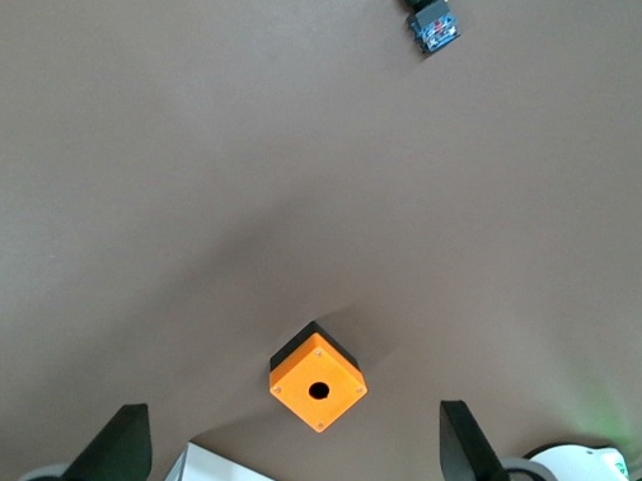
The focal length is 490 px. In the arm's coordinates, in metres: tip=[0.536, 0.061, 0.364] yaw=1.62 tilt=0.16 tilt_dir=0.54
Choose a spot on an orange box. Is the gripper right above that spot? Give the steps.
Orange box: pixel (317, 379)
Going straight down, the gripper lands at: (286, 200)
Offset right in the picture ≈ 0.025 m
Offset up in the picture ≈ -0.177 m
Picture right, in the arm's axes = (cos(yaw), sin(yaw)) = (cos(1.62), sin(1.62)) = (-0.049, 0.999)
Picture up, in the arm's axes = (-sin(yaw), cos(yaw)) = (-0.999, -0.049)
Move = offset right × picture right + offset up × picture up = 0.025 × (-0.049, 0.999) + (-0.177) × (-0.999, -0.049) = (0.176, 0.034) m
Goal = tip + move = (0.536, 0.061) + (0.176, 0.034) = (0.712, 0.095) m
Length of the move = √(0.176² + 0.034²) = 0.179 m
Lined up (within 0.02 m)? 0.179 ≥ 0.02, so no
